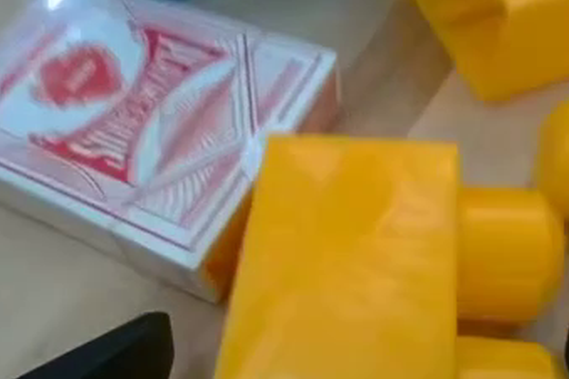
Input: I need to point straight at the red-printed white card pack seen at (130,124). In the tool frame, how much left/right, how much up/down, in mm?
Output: Left: 56 millimetres; up: 39 millimetres.
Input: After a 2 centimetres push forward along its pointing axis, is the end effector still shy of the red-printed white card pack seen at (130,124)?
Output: Yes.
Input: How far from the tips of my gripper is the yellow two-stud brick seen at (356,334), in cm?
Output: 2.3 centimetres.
